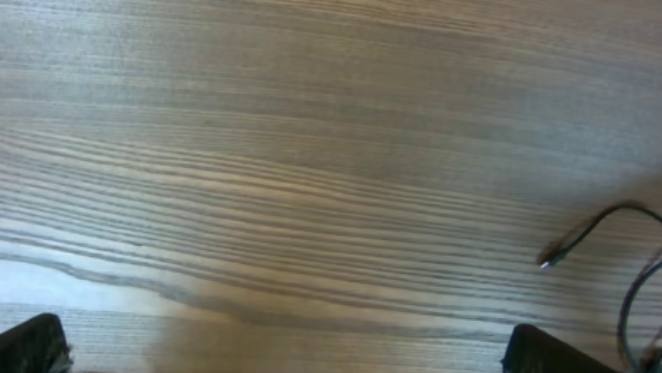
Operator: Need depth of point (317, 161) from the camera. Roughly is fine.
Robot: Measured from the camera, point (317, 161) is 37 centimetres away.
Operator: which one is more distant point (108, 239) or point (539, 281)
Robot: Comparing point (108, 239) with point (539, 281), the object at greater depth is point (539, 281).
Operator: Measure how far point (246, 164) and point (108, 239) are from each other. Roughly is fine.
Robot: The direct distance between point (246, 164) and point (108, 239) works out to 13 centimetres.
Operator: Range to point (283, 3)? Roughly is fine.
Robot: The camera is separated from point (283, 3) by 34 centimetres.
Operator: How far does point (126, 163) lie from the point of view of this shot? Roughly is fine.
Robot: Looking through the camera, point (126, 163) is about 35 centimetres away.
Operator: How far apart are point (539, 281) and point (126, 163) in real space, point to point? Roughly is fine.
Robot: In the real scene, point (539, 281) and point (126, 163) are separated by 38 centimetres, point to point.
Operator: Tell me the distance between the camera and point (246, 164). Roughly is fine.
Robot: Measured from the camera, point (246, 164) is 37 centimetres away.
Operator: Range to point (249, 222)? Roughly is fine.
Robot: As far as I can tell, point (249, 222) is 38 centimetres from the camera.
